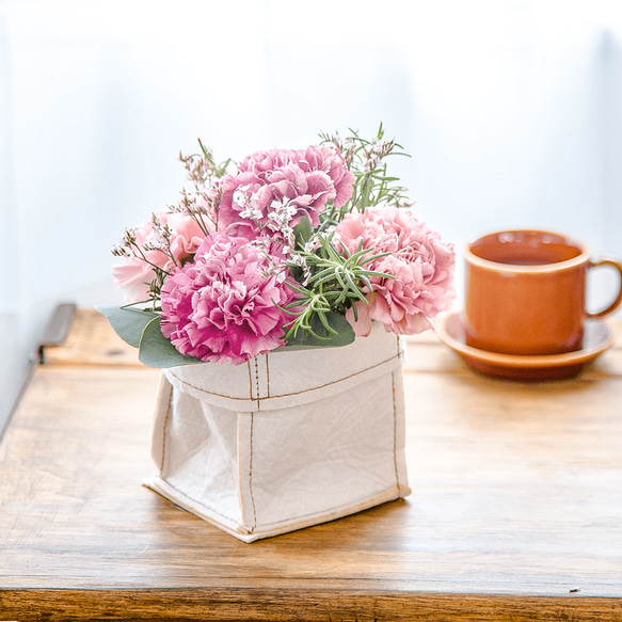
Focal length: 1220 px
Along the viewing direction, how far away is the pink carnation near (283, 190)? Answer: 66.1 cm
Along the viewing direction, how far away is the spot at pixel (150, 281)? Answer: 70.5 cm
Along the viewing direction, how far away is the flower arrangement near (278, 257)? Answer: 66.0 cm
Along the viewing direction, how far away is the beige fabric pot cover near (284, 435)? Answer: 71.3 cm
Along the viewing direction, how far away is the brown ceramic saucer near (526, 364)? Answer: 88.8 cm
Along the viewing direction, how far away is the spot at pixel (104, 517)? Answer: 75.5 cm
